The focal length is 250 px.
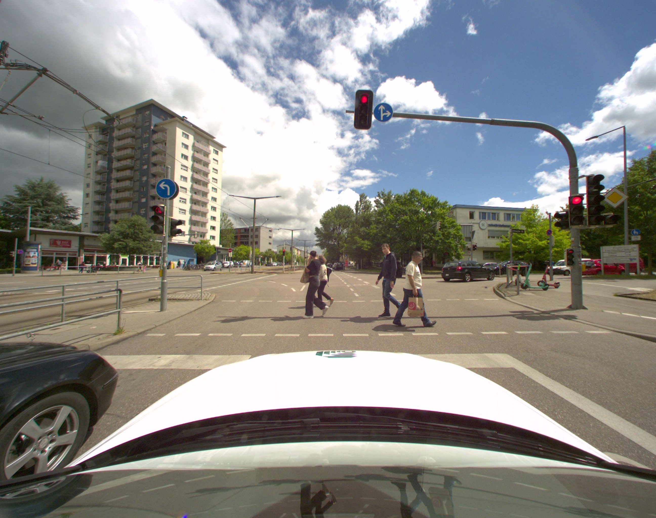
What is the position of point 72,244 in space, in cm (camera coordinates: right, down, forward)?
(-4374, -219, 4131)

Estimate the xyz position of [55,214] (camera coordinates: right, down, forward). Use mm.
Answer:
(-61831, -9509, 54848)

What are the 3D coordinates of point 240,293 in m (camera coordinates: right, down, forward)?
(-4.18, 1.62, 11.18)

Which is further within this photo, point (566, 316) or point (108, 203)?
point (108, 203)

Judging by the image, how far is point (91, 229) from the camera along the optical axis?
221ft

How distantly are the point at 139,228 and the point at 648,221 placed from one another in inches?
2324

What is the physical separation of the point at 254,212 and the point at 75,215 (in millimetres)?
60356

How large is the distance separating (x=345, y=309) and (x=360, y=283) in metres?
8.87

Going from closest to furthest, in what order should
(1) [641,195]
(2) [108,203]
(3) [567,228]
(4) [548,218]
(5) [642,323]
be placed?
(5) [642,323]
(3) [567,228]
(1) [641,195]
(4) [548,218]
(2) [108,203]

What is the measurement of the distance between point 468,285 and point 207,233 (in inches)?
2749

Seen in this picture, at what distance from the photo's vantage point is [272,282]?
17674 mm

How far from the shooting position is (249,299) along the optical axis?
30.8 ft

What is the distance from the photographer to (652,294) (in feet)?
34.1

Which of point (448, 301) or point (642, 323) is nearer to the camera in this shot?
point (642, 323)

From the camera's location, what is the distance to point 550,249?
33.9m

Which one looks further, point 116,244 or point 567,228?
point 116,244

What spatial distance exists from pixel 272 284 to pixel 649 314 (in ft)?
50.5

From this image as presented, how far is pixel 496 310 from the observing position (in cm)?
699

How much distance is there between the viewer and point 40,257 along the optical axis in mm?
33007

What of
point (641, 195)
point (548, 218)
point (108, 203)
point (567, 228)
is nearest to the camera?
point (567, 228)

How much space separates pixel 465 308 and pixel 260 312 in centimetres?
608

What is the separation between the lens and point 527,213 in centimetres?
3849

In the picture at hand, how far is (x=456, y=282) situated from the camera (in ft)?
51.6
